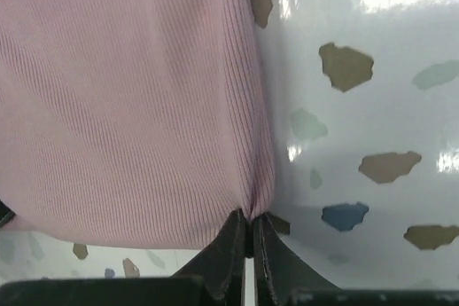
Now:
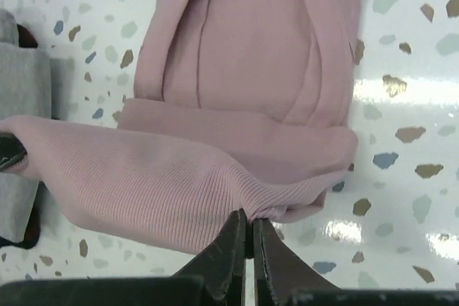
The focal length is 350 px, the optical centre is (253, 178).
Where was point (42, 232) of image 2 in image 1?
out of view
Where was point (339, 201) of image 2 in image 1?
hidden
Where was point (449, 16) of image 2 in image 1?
out of view
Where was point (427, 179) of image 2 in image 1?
[430, 252]
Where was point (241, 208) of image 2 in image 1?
moved
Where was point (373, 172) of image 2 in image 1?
[325, 237]
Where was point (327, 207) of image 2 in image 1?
hidden
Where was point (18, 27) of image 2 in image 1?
out of view
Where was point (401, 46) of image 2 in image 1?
out of view
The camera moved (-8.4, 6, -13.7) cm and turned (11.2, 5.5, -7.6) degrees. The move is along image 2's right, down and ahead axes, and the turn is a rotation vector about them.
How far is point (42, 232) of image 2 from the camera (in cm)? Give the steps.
Match in image 1: out of view, so can't triangulate
Depth ≈ 40.4 cm
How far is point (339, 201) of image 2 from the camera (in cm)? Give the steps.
Match in image 1: hidden, so can't triangulate
Depth ≈ 28.7 cm
